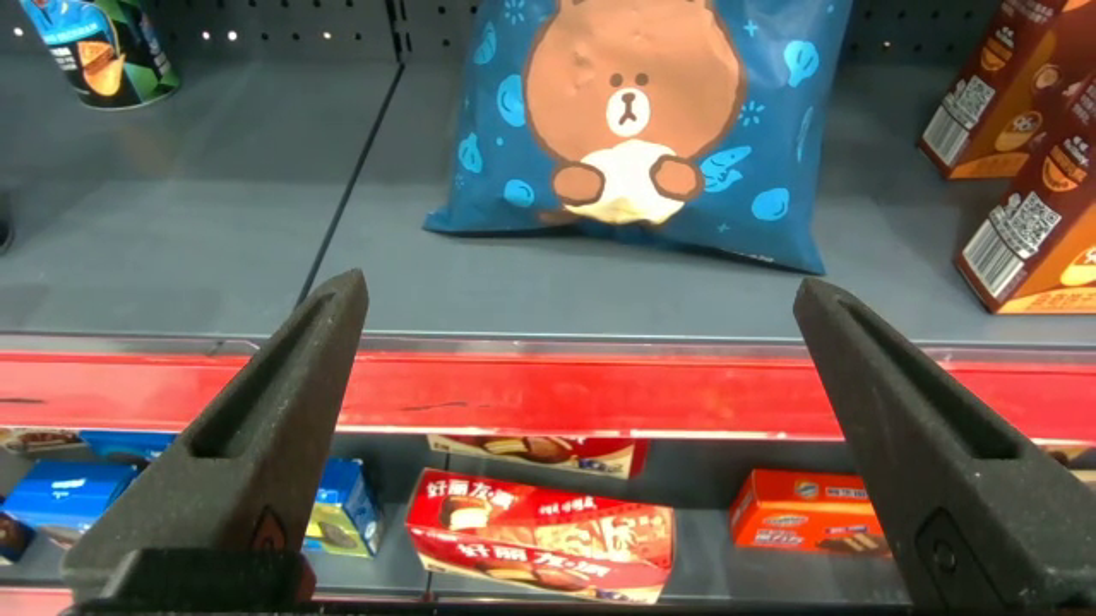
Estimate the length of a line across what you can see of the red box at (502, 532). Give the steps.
True size ≈ 25.1 cm
Opposite edges: (408, 517), (672, 560)
Apparent size = sqrt((672 - 408)^2 + (560 - 517)^2) = 267 px
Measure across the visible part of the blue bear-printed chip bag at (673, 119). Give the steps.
True size ≈ 16.2 cm
Opposite edges: (464, 97), (820, 135)
Apparent size = sqrt((820 - 464)^2 + (135 - 97)^2) = 358 px
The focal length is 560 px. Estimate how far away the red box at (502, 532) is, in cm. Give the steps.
Depth = focal length * true size / apparent size = 560 * 25.1 / 267 = 52.6 cm
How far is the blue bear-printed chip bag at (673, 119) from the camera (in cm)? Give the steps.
Depth = focal length * true size / apparent size = 560 * 16.2 / 358 = 25.3 cm
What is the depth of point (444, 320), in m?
0.28
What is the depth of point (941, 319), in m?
0.29
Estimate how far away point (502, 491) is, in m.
0.55
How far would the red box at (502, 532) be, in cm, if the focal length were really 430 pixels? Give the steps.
Depth = focal length * true size / apparent size = 430 * 25.1 / 267 = 40.4 cm
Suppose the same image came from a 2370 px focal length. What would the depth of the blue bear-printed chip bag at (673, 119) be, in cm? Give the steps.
Depth = focal length * true size / apparent size = 2370 * 16.2 / 358 = 107.2 cm
